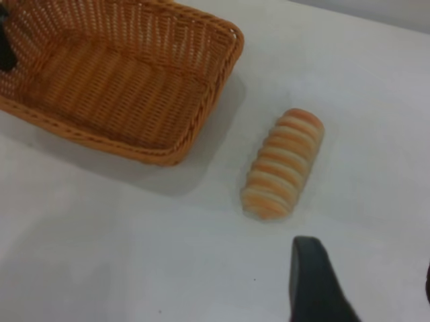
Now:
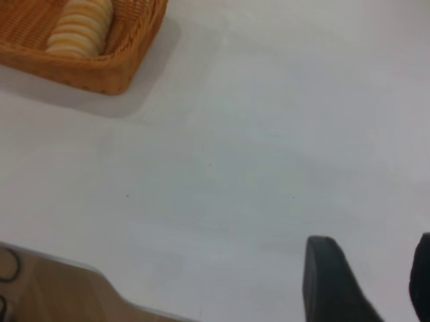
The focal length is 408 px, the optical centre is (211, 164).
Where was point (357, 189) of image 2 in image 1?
out of view
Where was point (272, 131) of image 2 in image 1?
[332, 240]
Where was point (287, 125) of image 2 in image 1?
[352, 232]
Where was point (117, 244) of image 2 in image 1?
out of view
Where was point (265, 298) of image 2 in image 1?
out of view
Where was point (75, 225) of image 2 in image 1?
out of view
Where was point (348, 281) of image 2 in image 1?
on the gripper
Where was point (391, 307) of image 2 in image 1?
out of view
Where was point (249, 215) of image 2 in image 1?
out of view
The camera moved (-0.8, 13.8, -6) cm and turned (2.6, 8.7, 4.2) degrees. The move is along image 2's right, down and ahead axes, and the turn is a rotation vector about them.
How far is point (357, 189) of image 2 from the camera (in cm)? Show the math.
Match in image 1: out of view, so can't triangulate
Estimated depth ~ 48.5 cm
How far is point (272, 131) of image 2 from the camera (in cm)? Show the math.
Match in image 1: (332, 240)
Lens distortion: small
With the camera's turn undone = (332, 240) rotated by (-2.6, -8.7, -4.2) degrees = (274, 250)
Shift in y = 250 - 131 = 119 px
Pixels from centre = 250 - 164 = 86 px
Depth = (focal length * move down - pixels from centre * move ahead) / shift = (408 * 13.8 - 86 * (-6)) / 119 = (5630.4 - (-516)) / 119 = 6146.4 / 119 = 51.7 cm
